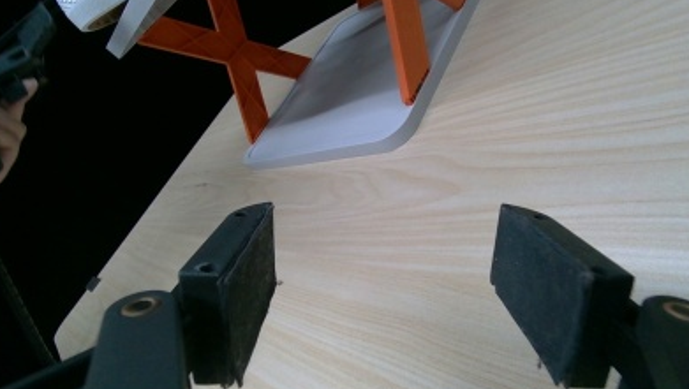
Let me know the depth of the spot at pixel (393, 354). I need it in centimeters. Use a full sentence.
The camera sees the spot at pixel (393, 354) at a depth of 17.2 centimeters.

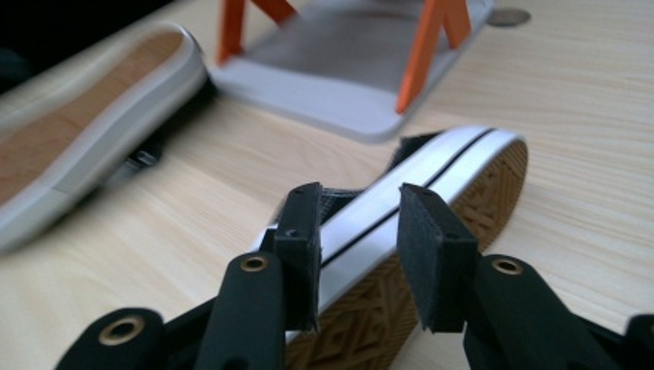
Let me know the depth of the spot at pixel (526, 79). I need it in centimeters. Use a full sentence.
The camera sees the spot at pixel (526, 79) at a depth of 29.0 centimeters.

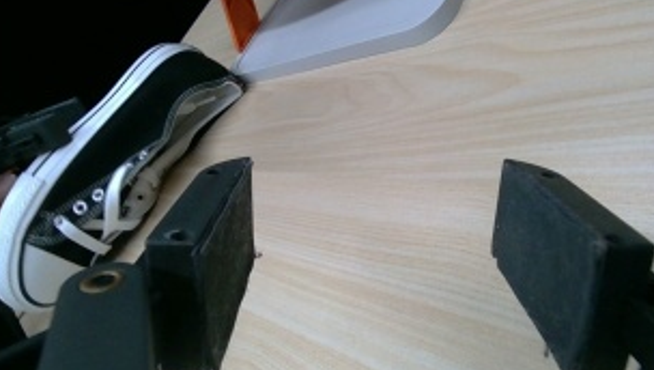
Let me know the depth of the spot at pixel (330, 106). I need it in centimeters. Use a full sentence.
The camera sees the spot at pixel (330, 106) at a depth of 29.3 centimeters.

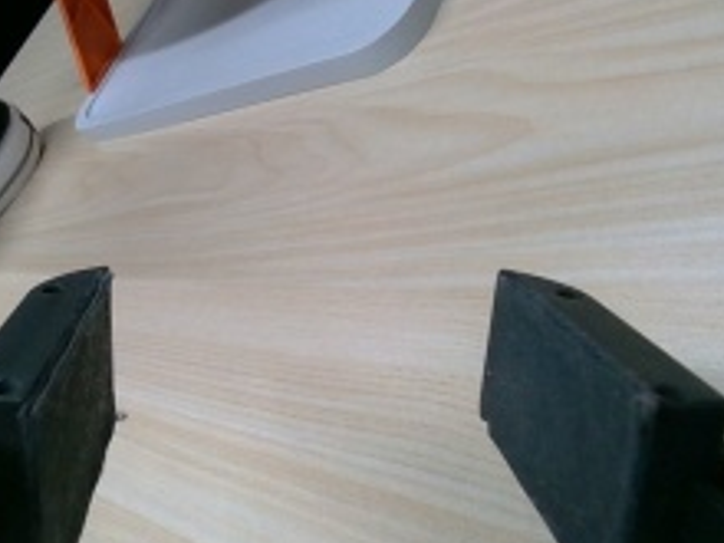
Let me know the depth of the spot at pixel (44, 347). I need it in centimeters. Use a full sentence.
The camera sees the spot at pixel (44, 347) at a depth of 7.4 centimeters.

